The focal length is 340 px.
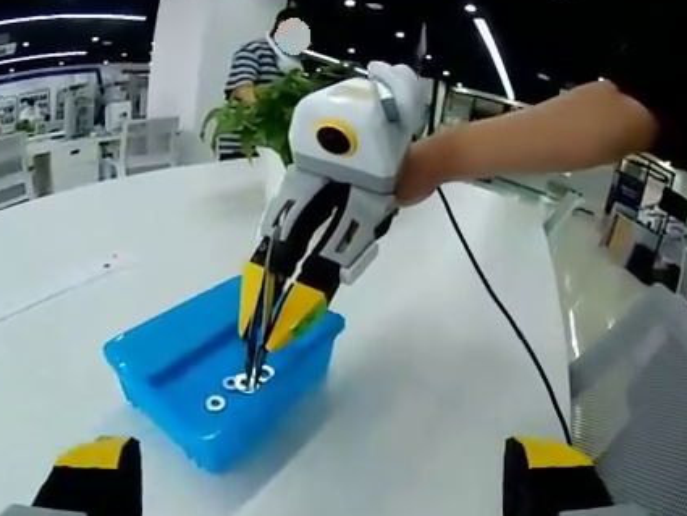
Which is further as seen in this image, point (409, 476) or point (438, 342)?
point (438, 342)

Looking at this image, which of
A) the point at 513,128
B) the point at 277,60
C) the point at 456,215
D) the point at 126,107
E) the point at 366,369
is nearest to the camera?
the point at 513,128

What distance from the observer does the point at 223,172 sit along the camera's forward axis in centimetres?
106.3

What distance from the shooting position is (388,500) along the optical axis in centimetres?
18.5

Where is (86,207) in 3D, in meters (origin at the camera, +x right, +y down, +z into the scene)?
(-0.585, -0.131, 0.617)

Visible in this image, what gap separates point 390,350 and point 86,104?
3.48 metres

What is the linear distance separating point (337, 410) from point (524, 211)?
1.40 metres

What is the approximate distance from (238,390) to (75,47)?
651.6 cm

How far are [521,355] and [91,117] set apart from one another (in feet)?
11.76

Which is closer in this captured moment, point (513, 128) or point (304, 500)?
point (304, 500)

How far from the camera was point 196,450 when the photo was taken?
0.16 meters

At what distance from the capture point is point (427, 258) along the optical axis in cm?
60.6

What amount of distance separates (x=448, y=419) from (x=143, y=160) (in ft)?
8.73

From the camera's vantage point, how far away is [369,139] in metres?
0.20

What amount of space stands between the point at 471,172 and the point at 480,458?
242 millimetres

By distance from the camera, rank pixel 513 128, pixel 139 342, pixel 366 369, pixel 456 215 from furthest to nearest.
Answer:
pixel 456 215 → pixel 366 369 → pixel 513 128 → pixel 139 342

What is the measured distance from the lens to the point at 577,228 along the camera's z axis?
4.88 metres

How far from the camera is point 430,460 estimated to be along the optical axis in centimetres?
22.1

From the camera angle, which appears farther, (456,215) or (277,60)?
(277,60)

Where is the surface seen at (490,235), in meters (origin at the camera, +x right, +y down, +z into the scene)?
(0.385, -0.065, 0.836)

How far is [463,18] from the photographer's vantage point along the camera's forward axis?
11.569 feet

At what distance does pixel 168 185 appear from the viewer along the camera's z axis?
0.84 metres

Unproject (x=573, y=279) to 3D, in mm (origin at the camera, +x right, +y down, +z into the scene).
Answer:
(2587, 172, 3207)
